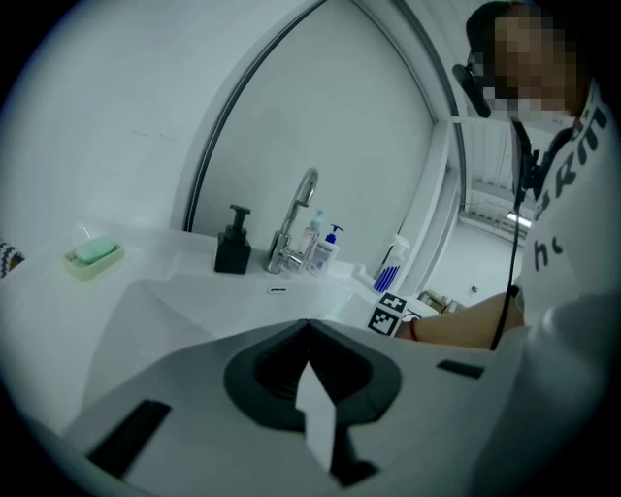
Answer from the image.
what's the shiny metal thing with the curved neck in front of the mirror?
it's a tap for the sink.
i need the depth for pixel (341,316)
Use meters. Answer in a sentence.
The estimated depth of pixel (341,316) from the camera is 0.489 m.
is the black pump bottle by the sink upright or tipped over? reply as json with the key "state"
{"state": "upright"}
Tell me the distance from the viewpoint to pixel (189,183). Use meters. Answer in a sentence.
The camera sees pixel (189,183) at a depth of 0.359 m.
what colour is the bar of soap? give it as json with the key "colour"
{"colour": "light green"}
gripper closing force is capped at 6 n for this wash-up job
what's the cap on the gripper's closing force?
6 n
